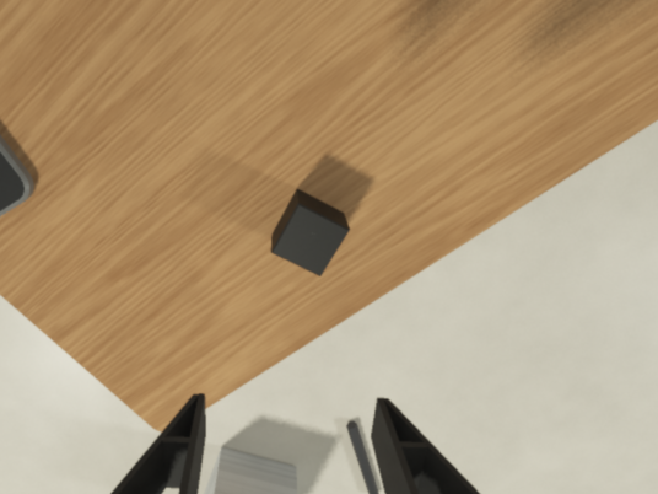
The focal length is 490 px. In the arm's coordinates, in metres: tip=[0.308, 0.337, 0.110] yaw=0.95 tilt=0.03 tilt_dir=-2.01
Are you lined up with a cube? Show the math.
Cube: at (308, 232)
Spot straight below the gripper: (286, 260)
Gap right in the image ≈ 0.010 m
Gap up in the image ≈ 0.015 m
Image right, in the arm's axes = (cos(yaw), sin(yaw)) = (cos(0.95), sin(0.95)) = (0.582, 0.813)
Image up, in the arm's axes = (-sin(yaw), cos(yaw)) = (-0.813, 0.582)
Move = gap right × image right + gap up × image up = 0.010 × (0.582, 0.813) + 0.015 × (-0.813, 0.582) = (-0.006, 0.017) m
New position = tip + move = (0.308, 0.337) + (-0.006, 0.017) = (0.302, 0.354) m
Length of the move = √((-0.006)² + 0.017²) = 0.018 m
Lined up (within 0.02 m)? 0.018 < 0.02, so yes
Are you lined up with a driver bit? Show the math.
Driver bit: at (362, 460)
Spot straight below the gripper: (286, 260)
Gap right in the image ≈ 0.059 m
Gap up in the image ≈ -0.155 m
Image right, in the arm's axes = (cos(yaw), sin(yaw)) = (cos(0.95), sin(0.95)) = (0.582, 0.813)
Image up, in the arm's axes = (-sin(yaw), cos(yaw)) = (-0.813, 0.582)
Move = gap right × image right + gap up × image up = 0.059 × (0.582, 0.813) + (-0.155) × (-0.813, 0.582) = (0.160, -0.042) m
New position = tip + move = (0.308, 0.337) + (0.160, -0.042) = (0.468, 0.295) m
Length of the move = √(0.160² + (-0.042)²) = 0.165 m
Lined up (within 0.02 m)? 0.165 ≥ 0.02, so no
